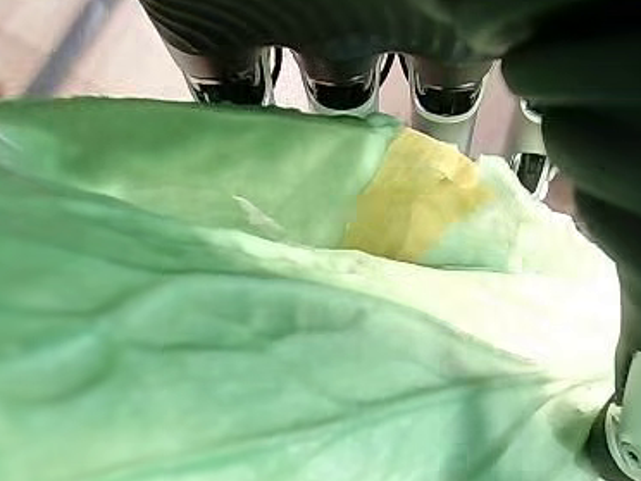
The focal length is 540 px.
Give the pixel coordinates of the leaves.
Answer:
[178,461]

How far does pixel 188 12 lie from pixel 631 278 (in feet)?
0.24

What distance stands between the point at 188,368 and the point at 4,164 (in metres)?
0.05

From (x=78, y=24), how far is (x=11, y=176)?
199 mm

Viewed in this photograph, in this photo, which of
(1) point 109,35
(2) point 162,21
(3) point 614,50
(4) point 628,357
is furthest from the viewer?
(1) point 109,35

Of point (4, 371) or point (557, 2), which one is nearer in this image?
point (557, 2)

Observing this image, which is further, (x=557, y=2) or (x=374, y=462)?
(x=374, y=462)

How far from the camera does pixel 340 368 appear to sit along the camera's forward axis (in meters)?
0.10

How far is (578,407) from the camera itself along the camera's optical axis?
0.308ft

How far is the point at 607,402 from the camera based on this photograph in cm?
9.0

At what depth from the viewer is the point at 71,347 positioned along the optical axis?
0.294ft

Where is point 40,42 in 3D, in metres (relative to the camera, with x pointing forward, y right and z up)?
(0.277, -0.121, 0.084)

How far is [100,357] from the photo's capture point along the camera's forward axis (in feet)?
0.30

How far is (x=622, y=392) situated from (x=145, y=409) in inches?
2.98

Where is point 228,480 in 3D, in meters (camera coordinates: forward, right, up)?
(0.085, -0.015, -0.039)

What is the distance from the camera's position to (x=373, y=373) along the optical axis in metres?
0.10

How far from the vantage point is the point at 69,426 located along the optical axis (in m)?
0.08

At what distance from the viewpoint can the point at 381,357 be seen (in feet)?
0.32
